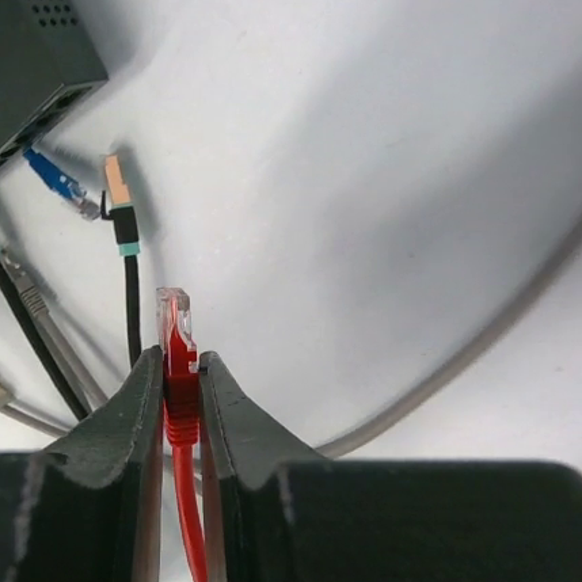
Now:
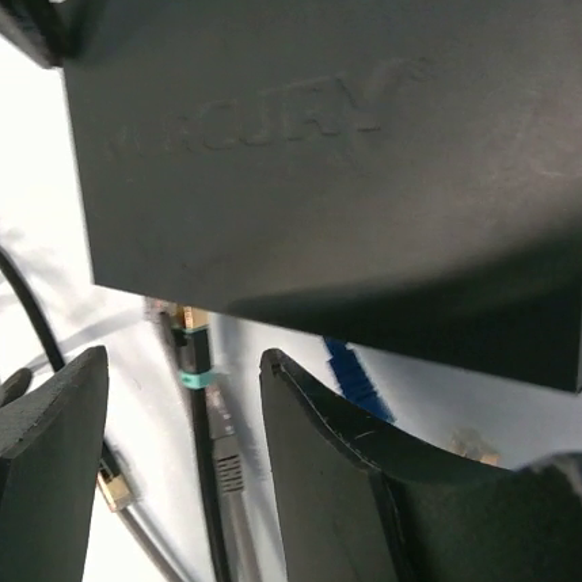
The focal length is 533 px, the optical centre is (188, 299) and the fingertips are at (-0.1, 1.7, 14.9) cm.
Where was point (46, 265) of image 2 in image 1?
out of view
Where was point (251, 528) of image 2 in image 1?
[64, 334]
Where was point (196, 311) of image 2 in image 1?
out of view
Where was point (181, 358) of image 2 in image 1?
out of view
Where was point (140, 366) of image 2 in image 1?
out of view
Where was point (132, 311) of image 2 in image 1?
out of view
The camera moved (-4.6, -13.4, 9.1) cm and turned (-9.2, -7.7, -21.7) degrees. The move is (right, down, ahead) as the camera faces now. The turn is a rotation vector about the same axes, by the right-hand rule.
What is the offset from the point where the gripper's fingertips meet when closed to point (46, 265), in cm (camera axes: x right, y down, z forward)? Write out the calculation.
In image 1: out of view, so can't triangulate
Estimated depth ≈ 27.8 cm
Right of the camera = (x − centre x) × depth / focal length = (46 − 188) × 27.8 / 533 = -7.4 cm
Down from the camera = (y − centre y) × depth / focal length = (265 − 299) × 27.8 / 533 = -1.8 cm
Offset = (right, down, depth) − fingertips = (-7.4, -1.8, 27.8) − (-0.1, 1.7, 14.9) = (-7.3, -3.5, 12.9) cm
Would closing now pinch that exact spot? no
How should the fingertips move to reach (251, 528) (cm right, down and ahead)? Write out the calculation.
In image 1: (64, 334)
Lens distortion: small
With the camera's turn undone = (64, 334) rotated by (9.2, 7.7, 21.7) degrees = (147, 216)
Shift in y = 216 − 528 = -312 px
Pixels from centre = 216 − 299 = -83 px
Depth = (focal length × move down − pixels from centre × move ahead) / shift = (533 × (-13.4) − (-83) × 9.1) / (-312) = (-7142.2 − (-755.3)) / (-312) = -6386.9 / (-312) = 20.5 cm
Right of the camera = (x − centre x) × depth / focal length = (251 − 188) × 20.5 / 533 = 2.4 cm
Down from the camera = (y − centre y) × depth / focal length = (528 − 299) × 20.5 / 533 = 8.8 cm
Offset = (right, down, depth) − fingertips = (2.4, 8.8, 20.5) − (-0.1, 1.7, 14.9) = (2.5, 7.1, 5.6) cm
Would closing now pinch that exact spot? no
